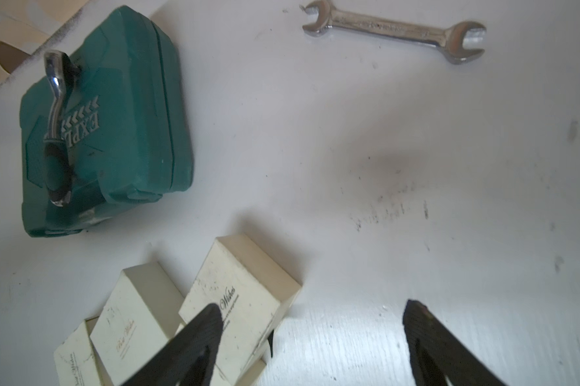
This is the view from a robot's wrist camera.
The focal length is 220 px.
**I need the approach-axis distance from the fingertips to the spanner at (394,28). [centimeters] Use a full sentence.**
Measured along the approach axis, the fingertips are short of the spanner at (394,28) by 15.3 cm.

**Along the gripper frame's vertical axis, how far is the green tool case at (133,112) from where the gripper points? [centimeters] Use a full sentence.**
The gripper's vertical error to the green tool case at (133,112), expressed in its own frame, is 5.9 cm up.

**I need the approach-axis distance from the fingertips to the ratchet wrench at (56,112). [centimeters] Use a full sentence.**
Measured along the approach axis, the fingertips are short of the ratchet wrench at (56,112) by 17.4 cm.

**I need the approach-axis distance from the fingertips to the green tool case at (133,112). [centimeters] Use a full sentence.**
Measured along the approach axis, the fingertips are short of the green tool case at (133,112) by 15.7 cm.

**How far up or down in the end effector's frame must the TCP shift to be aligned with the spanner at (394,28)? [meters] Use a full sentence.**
The up/down move of the end effector in its own frame that lines it up with the spanner at (394,28) is 0.120 m up.

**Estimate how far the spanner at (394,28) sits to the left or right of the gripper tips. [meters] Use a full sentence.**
The TCP must translate sideways to align with the spanner at (394,28), by 0.070 m right.

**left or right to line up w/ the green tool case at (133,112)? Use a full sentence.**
To center on the green tool case at (133,112), the arm must translate left.

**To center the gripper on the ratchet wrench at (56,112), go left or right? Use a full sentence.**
To reach the ratchet wrench at (56,112), the hand has to go left.

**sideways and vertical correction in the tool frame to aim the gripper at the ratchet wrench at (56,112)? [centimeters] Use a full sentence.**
To line the gripper up with the ratchet wrench at (56,112) in its own frame, it should move 26.1 cm left and 5.7 cm up.

